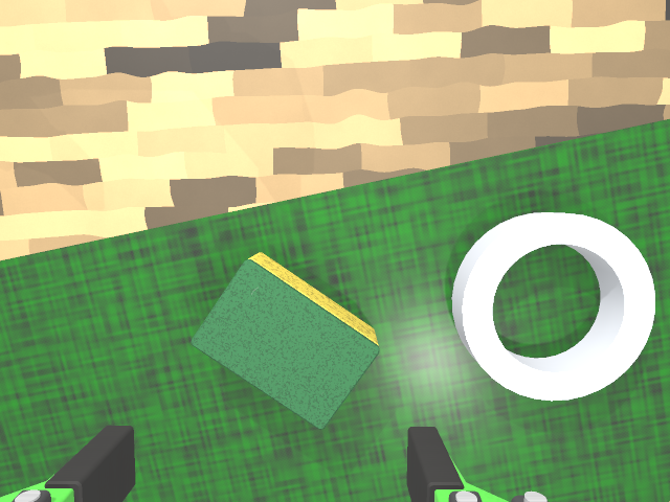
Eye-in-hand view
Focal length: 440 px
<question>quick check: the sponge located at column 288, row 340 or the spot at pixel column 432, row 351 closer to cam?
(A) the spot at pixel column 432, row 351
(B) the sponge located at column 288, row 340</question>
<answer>(B)</answer>
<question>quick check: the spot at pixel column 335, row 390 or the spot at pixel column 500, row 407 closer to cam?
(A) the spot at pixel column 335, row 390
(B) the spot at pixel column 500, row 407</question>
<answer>(A)</answer>
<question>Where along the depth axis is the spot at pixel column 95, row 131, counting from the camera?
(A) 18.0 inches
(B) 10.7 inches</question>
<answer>(B)</answer>
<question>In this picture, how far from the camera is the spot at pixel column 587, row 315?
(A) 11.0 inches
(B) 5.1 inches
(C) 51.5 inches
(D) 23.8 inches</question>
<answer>(A)</answer>
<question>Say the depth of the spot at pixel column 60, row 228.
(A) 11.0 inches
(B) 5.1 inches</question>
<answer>(A)</answer>
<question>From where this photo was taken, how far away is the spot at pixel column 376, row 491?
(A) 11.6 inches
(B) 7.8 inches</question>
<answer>(A)</answer>
